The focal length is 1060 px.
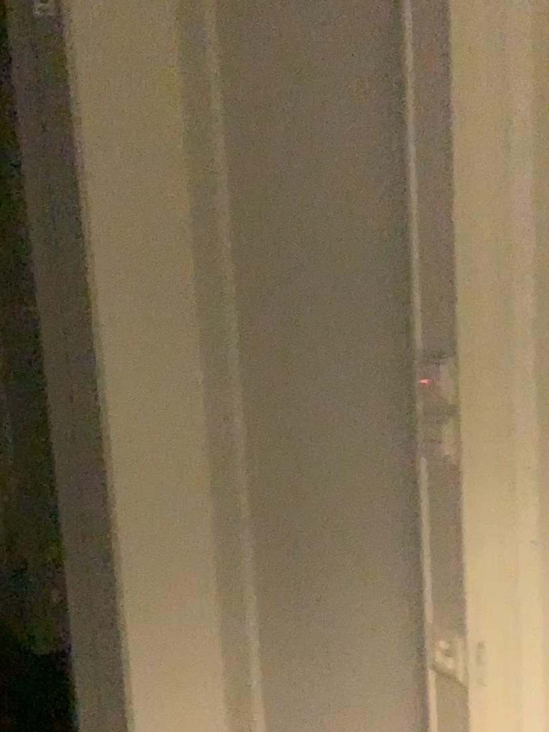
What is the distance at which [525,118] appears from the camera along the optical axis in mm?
1652

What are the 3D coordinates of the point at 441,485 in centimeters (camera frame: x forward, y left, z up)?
(180, -28, -20)

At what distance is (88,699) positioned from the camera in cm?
262

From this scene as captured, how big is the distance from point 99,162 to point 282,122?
1.51 ft

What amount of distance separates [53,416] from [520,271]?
1.32m

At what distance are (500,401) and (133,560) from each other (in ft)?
4.05

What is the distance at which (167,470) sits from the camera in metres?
2.65

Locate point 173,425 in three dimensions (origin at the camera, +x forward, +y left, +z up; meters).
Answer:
(2.65, 0.25, -0.15)

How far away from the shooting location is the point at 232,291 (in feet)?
8.31

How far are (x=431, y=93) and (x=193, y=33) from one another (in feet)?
3.07

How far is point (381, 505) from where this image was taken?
2.15 meters

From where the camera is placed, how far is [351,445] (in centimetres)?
221

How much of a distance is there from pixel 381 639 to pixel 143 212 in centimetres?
114

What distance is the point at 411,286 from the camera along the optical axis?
1.87 metres

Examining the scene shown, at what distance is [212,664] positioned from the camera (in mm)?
2757

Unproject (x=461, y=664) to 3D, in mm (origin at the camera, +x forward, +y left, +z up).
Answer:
(1832, -324, -518)

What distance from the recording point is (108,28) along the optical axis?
2438mm
